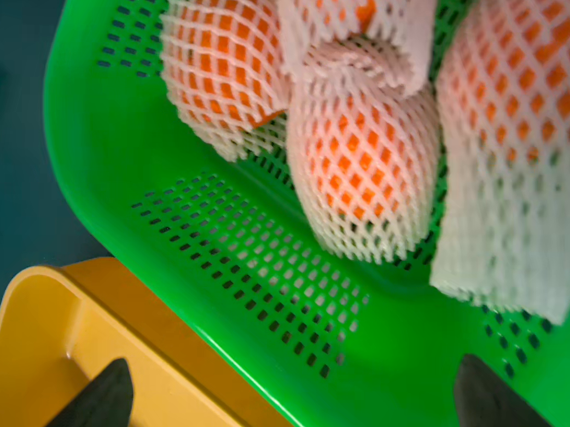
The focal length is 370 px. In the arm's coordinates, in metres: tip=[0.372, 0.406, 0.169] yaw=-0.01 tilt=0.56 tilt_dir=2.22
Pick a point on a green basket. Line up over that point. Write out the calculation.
Green basket: at (348, 341)
Where the gripper would land: (366, 261)
Offset right in the image ≈ -0.001 m
Offset up in the image ≈ -0.025 m
Image right, in the arm's axes = (cos(yaw), sin(yaw)) = (cos(-0.01), sin(-0.01)) = (1.000, -0.010)
Image up, in the arm's axes = (-sin(yaw), cos(yaw)) = (0.010, 1.000)
Move = offset right × image right + offset up × image up = -0.001 × (1.000, -0.010) + (-0.025) × (0.010, 1.000) = (-0.001, -0.025) m
Goal = tip + move = (0.372, 0.406) + (-0.001, -0.025) = (0.371, 0.381) m
Distance to move = √((-0.001)² + (-0.025)²) = 0.025 m
Lined up before the move (within 0.02 m)? 0.025 ≥ 0.02, so no
